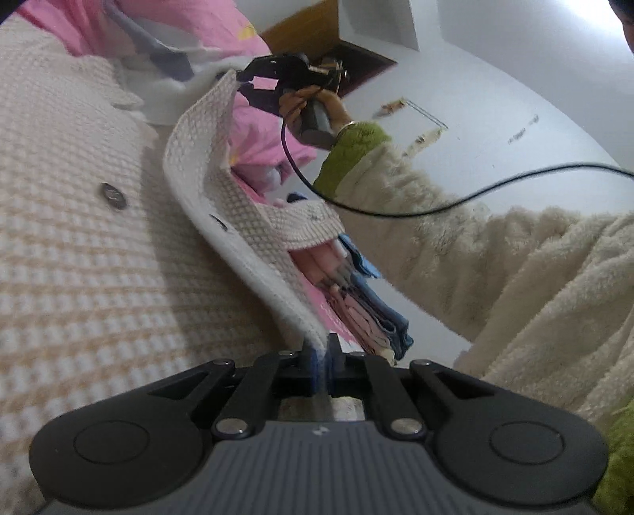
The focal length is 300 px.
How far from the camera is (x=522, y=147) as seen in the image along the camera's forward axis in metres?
1.543

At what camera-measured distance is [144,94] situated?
1.161 feet

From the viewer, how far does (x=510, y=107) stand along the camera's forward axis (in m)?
1.640

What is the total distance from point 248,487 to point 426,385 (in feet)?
0.185

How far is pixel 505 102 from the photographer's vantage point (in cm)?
166.4

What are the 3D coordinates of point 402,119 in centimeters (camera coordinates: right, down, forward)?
(62.0, -111.6, 191.7)

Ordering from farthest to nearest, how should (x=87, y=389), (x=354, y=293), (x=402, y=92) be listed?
(x=402, y=92) → (x=354, y=293) → (x=87, y=389)

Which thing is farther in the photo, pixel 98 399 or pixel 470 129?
pixel 470 129

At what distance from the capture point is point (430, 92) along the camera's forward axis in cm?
190.3

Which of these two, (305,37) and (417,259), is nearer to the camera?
(417,259)

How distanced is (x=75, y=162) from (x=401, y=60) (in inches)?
112.39

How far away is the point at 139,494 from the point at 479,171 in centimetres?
201.3

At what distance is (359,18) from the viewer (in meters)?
2.250

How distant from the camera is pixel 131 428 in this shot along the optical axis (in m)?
0.050

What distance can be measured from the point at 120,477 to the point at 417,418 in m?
0.066

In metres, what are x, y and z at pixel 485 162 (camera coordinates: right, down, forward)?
(1.083, -0.702, 1.615)

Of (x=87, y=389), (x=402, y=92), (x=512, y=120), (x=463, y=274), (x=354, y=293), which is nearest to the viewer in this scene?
(x=87, y=389)

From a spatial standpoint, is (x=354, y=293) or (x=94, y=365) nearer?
(x=94, y=365)

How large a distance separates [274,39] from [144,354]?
277.5cm

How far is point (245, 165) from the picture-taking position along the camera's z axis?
826mm

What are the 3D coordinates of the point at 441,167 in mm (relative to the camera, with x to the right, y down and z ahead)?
(792, -662, 1710)

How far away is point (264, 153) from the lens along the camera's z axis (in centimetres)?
82.8

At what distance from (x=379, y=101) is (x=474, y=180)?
1.022 m
